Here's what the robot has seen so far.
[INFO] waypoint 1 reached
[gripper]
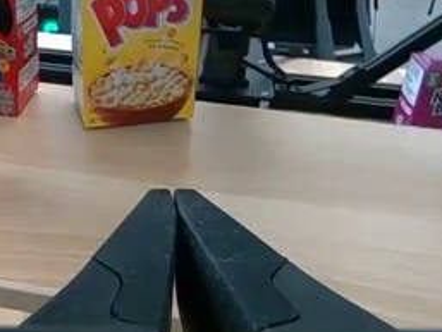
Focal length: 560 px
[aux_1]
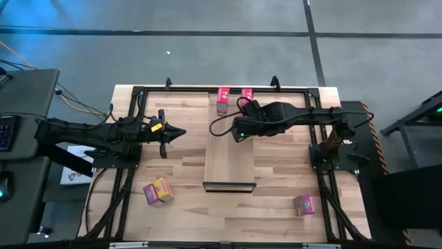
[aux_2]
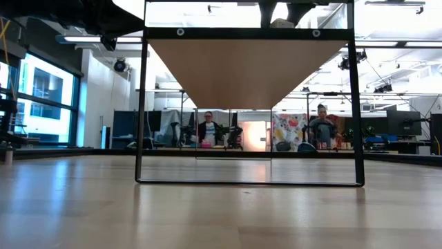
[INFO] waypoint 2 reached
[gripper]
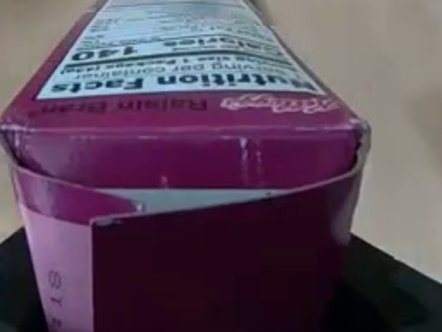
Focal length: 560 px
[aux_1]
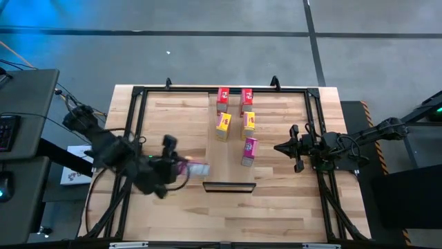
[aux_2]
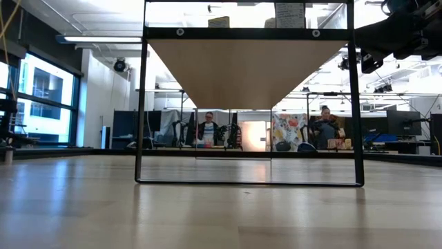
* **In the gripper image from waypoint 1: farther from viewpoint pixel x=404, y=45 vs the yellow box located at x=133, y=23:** Pixel x=404, y=45
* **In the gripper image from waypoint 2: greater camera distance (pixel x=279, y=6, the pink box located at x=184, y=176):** Pixel x=279, y=6
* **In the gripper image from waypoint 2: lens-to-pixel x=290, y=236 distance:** 5.9 cm
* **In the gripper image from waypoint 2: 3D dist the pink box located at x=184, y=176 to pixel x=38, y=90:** 2.3 cm
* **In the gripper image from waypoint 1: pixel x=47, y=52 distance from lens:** 75.9 cm
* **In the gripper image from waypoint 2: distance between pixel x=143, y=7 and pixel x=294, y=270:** 6.5 cm
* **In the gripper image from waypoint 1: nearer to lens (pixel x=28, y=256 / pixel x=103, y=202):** Pixel x=28, y=256
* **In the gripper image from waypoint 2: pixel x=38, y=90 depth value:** 6.5 cm
